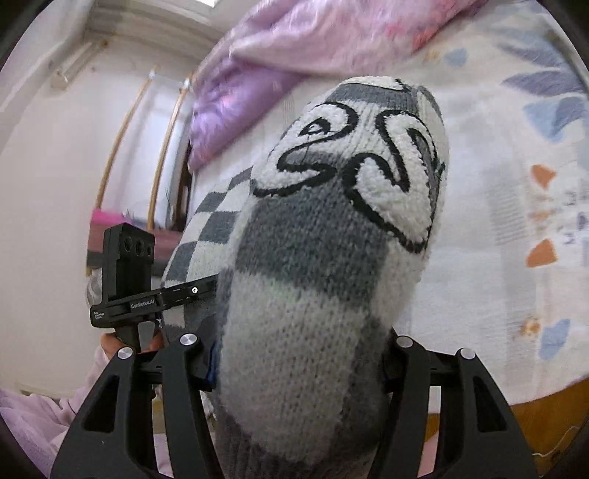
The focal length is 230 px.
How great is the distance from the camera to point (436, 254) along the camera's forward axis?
304 millimetres

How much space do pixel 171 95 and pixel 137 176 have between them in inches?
44.84

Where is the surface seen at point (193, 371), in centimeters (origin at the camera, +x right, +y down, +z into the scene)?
(-3.5, 4.6, 6.5)

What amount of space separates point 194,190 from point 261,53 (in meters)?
0.75

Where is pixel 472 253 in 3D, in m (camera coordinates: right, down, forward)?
(0.264, 0.018, 0.260)

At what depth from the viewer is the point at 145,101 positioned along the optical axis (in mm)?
1684

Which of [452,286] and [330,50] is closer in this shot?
[452,286]

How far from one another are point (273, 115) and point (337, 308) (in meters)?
0.78

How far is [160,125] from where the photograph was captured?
181.4 cm

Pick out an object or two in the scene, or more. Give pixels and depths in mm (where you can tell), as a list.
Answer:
- purple quilt [257,73]: 666 mm
- sweater [320,239]

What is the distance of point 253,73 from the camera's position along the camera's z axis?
0.69 meters

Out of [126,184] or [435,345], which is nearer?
[435,345]

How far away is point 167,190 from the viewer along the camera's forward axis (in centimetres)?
186.0

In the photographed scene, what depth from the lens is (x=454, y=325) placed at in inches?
10.22

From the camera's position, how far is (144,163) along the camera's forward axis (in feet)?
5.42

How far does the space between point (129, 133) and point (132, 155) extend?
0.25 metres

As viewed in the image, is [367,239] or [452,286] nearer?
[367,239]

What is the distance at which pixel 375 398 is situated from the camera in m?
0.06
